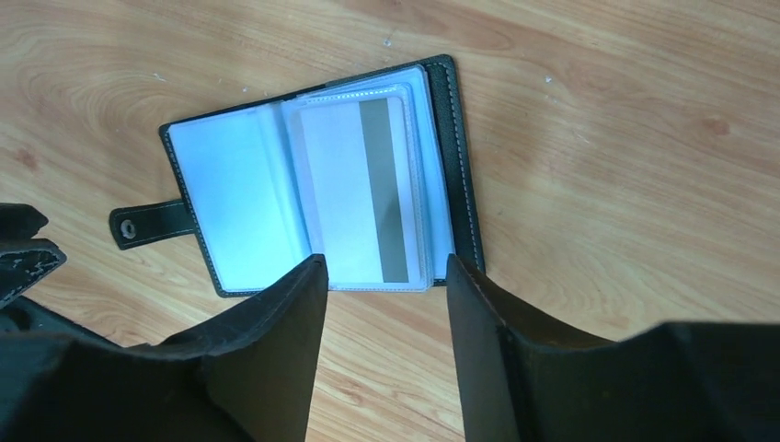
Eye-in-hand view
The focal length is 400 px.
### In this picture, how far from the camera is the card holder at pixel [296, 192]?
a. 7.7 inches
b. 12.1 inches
a

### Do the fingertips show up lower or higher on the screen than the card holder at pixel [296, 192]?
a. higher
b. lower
b

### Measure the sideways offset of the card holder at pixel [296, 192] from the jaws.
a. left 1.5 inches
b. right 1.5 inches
a

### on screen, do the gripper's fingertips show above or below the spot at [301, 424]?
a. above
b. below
a

